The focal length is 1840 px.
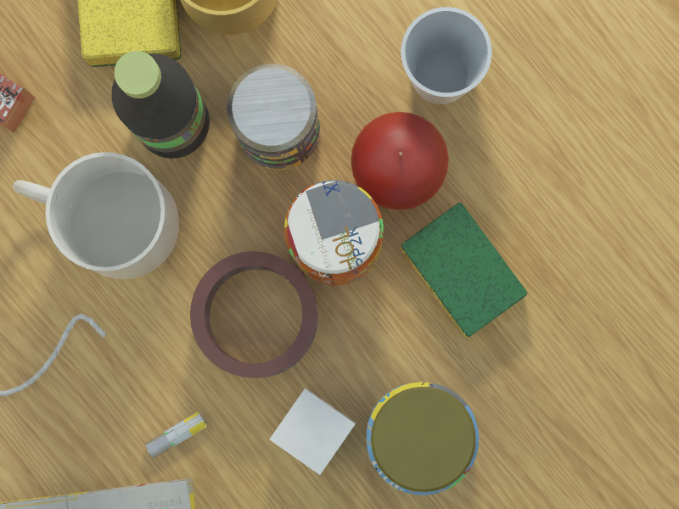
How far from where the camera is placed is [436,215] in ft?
4.824

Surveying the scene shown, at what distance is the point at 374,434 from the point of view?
1325 mm

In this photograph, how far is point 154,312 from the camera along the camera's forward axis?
146.8 cm

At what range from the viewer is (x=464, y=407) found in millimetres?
1327

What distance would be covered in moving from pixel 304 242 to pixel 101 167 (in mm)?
187

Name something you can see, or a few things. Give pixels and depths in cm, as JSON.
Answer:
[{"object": "cup", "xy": [446, 53], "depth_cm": 147.5}, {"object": "battery", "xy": [176, 434], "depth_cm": 144.7}]

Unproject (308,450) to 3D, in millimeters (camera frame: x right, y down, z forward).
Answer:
(-24, 151, 1411)

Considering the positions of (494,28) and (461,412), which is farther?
(494,28)

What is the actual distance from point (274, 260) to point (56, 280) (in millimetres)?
184

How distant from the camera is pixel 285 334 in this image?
1.465 metres

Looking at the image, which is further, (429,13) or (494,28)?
(494,28)

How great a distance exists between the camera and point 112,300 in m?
1.469

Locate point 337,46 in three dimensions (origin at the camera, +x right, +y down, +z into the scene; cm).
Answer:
(-0.2, -16.8, 148.1)

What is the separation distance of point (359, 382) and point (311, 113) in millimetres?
235

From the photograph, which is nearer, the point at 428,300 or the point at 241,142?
the point at 241,142

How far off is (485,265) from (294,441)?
0.665 feet

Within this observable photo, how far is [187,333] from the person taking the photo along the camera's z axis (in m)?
1.467

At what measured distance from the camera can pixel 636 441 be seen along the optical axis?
4.773 ft
